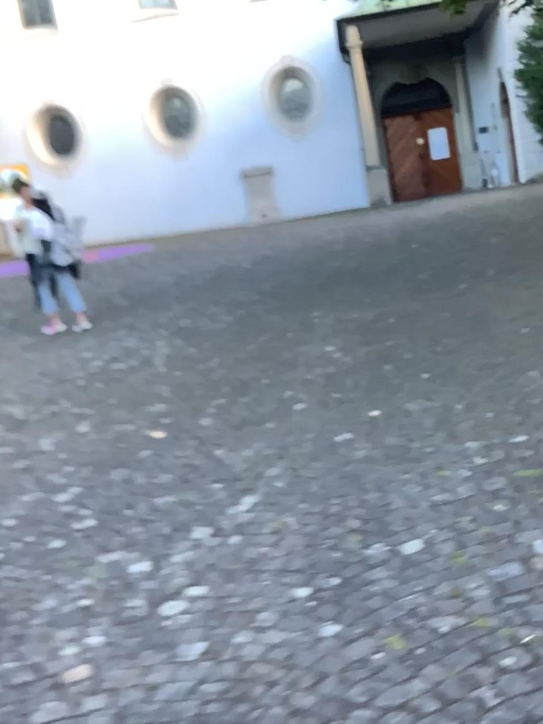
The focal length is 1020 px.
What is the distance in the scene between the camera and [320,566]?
349cm

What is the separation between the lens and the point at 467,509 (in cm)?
374

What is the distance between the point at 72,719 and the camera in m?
2.78

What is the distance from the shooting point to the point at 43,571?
3919mm

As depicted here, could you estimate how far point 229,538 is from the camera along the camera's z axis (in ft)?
12.8

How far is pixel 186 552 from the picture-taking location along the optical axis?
384 cm

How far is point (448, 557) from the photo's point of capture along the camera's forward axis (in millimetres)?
3358

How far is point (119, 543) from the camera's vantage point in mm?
4064

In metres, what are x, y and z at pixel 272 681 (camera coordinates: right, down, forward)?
(0.00, 0.86, 2.78)

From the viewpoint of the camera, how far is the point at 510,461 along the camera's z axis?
417 centimetres

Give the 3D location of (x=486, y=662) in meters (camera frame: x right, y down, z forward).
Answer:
(0.56, 0.78, 2.65)
